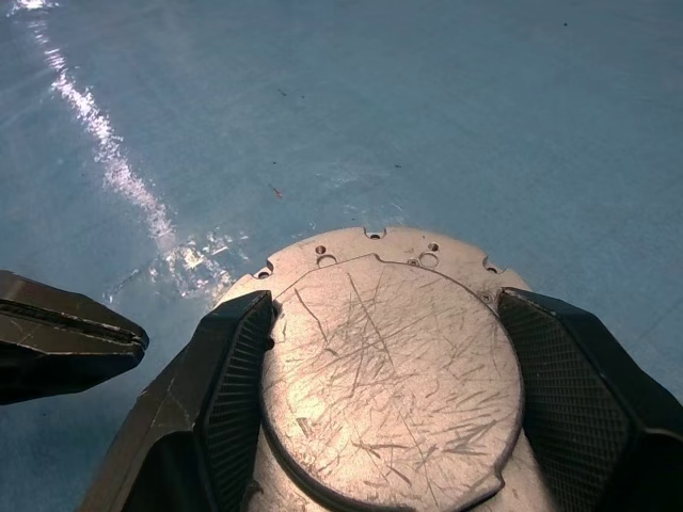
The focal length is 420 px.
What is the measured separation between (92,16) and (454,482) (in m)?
0.468

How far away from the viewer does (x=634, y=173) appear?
200 millimetres

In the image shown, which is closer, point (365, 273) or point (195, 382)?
point (195, 382)

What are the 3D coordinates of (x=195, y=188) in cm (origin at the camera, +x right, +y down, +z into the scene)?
(-7.2, -3.5, 21.5)

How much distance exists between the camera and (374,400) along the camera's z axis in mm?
83

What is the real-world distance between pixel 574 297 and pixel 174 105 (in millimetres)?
251

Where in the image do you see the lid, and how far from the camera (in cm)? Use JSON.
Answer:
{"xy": [390, 373], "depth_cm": 8.7}

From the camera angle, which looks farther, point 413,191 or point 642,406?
point 413,191

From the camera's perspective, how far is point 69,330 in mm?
100

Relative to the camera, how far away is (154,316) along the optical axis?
0.164 m

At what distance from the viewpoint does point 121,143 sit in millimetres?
246

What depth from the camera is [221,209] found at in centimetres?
20.3

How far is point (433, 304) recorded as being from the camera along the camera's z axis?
0.098 m

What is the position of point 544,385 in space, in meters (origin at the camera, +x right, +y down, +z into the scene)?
(0.040, 0.025, 0.080)

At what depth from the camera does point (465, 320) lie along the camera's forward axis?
0.310 ft

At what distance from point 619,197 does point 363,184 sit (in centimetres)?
11.8

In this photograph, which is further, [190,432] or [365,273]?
[365,273]

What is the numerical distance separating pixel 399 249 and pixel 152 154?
182 mm
